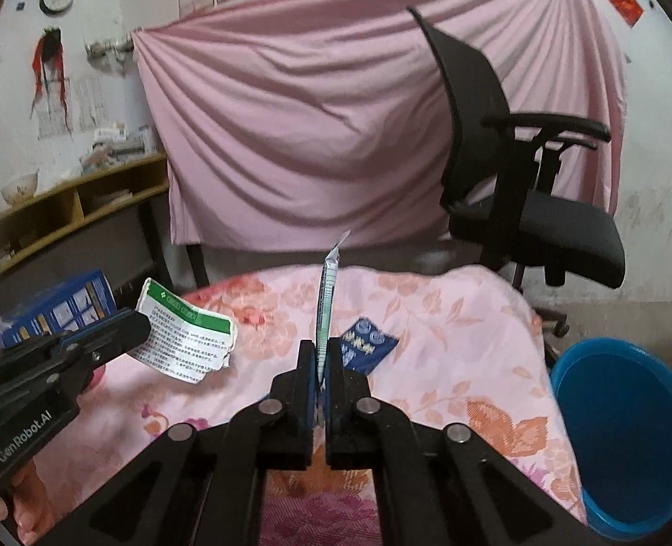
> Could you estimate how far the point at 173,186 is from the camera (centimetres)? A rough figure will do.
Approximately 103 cm.
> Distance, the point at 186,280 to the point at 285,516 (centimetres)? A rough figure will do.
I get 152 cm.
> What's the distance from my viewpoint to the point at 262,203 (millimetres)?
Roughly 1023 mm.
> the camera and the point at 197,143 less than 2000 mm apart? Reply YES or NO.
YES.
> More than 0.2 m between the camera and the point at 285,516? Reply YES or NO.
NO.
